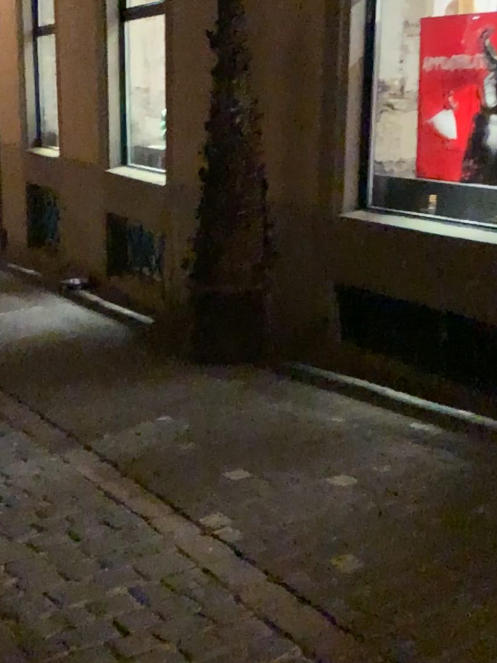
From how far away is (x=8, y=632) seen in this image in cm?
271

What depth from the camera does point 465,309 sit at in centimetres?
489

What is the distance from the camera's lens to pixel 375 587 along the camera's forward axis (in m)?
3.01

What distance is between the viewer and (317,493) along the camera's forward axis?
12.3ft

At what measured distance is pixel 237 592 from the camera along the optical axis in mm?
3012

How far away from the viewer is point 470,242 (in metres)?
4.80

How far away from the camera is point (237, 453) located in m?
4.22

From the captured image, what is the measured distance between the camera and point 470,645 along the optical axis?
2.67 metres

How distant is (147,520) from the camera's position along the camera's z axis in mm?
3580
